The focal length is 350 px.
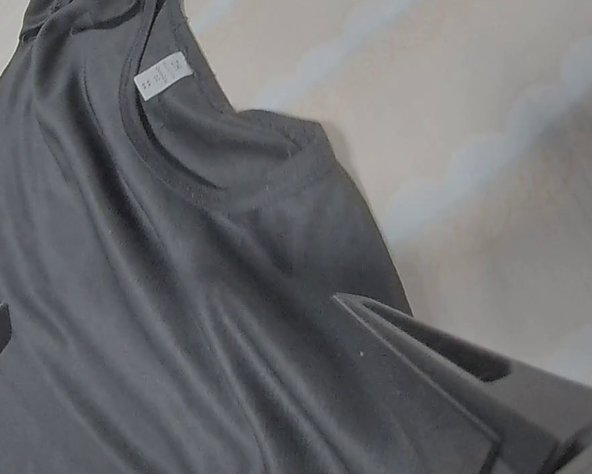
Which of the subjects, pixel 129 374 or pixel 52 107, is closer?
pixel 129 374

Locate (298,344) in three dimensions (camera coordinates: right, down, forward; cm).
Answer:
(0.2, 4.1, 14.3)

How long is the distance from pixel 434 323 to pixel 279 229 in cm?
6.8

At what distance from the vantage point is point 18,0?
0.301 m

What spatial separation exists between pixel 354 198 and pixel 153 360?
120 millimetres

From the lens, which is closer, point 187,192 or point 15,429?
point 187,192

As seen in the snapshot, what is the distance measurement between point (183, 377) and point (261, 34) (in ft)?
0.569

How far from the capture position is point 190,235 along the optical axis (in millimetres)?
164

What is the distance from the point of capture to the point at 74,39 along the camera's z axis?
219mm

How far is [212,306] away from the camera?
157 mm

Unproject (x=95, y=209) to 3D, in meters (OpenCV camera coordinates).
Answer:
(-0.115, -0.011, 0.183)

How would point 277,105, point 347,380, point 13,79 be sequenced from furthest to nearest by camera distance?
1. point 13,79
2. point 277,105
3. point 347,380

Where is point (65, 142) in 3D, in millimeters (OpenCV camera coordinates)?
(-152, -58, 194)

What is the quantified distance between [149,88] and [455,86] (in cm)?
15.0

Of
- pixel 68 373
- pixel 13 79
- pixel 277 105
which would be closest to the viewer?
pixel 277 105

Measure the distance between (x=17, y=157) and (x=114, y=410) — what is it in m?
0.231

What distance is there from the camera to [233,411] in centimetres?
15.1

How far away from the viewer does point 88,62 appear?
0.209m

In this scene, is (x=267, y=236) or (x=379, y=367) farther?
(x=267, y=236)

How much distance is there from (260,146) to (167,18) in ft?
0.391

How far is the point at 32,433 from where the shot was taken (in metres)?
0.198

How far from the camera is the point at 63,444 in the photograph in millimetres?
185

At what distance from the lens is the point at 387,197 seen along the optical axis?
0.141 metres
